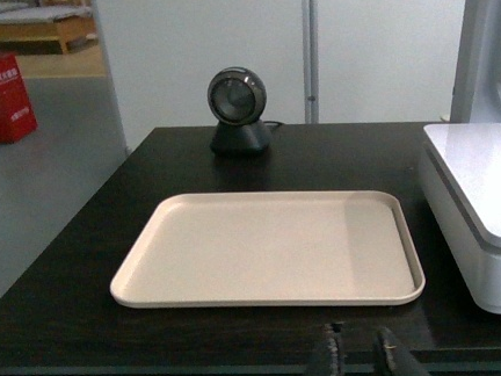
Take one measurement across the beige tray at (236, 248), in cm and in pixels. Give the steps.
Physical size ≈ 30.1 cm
Opposite edges: (131, 250), (413, 247)
Apparent size = √((413 - 131)² + (250 - 247)²) = 282 px
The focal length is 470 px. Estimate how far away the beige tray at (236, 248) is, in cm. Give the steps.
Distance from the camera = focal length × physical size / apparent size = 470 × 30.1 / 282 = 50.2 cm
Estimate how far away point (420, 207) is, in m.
0.59
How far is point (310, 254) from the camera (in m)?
0.50
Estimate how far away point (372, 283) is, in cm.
45.4
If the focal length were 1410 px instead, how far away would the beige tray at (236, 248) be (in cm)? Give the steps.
Distance from the camera = focal length × physical size / apparent size = 1410 × 30.1 / 282 = 150.5 cm
